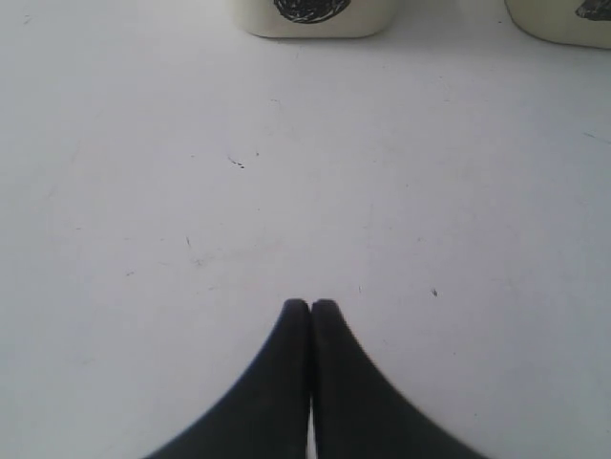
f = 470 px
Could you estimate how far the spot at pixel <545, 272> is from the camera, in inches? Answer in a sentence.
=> The distance between the lens and the spot at pixel <545, 272> is 10.6 inches.
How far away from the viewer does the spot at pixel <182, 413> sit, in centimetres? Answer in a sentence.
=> The spot at pixel <182, 413> sits 20.2 centimetres from the camera.
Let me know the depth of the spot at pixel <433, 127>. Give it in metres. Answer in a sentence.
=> The distance from the camera to the spot at pixel <433, 127> is 0.356 metres.
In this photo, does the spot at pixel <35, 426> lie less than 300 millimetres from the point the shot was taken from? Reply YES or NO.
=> YES
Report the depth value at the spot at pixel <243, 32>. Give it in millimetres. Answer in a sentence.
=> The depth of the spot at pixel <243, 32> is 432 millimetres.
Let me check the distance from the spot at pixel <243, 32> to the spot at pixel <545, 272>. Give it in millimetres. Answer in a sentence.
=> As the crow flies, the spot at pixel <243, 32> to the spot at pixel <545, 272> is 320 millimetres.
